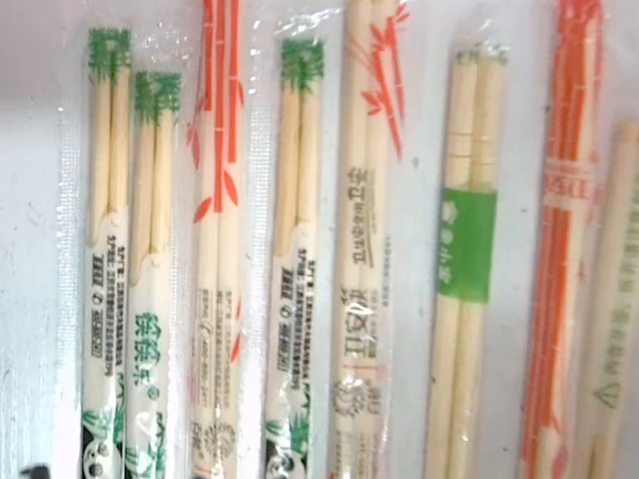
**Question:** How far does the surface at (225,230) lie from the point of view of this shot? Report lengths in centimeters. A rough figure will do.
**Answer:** 17 cm.

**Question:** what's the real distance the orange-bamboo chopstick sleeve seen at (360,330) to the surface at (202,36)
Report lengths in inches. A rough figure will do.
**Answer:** 3 in.

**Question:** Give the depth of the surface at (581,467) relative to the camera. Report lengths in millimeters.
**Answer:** 213 mm.

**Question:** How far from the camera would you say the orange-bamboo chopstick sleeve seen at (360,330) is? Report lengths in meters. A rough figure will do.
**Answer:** 0.19 m.

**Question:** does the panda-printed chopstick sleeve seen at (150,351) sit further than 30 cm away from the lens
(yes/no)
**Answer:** No.

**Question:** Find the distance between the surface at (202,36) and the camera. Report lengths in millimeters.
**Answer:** 161 mm.

